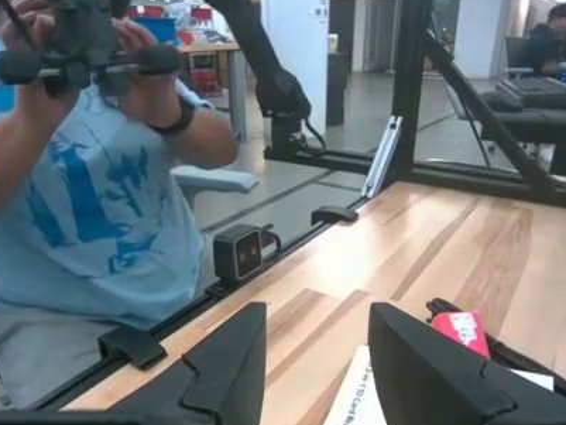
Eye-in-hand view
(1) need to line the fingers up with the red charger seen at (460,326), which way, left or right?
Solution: right
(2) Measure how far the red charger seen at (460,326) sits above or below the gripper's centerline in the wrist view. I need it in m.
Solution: 0.118 down
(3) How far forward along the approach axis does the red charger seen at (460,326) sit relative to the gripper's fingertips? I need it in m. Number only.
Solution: 0.190
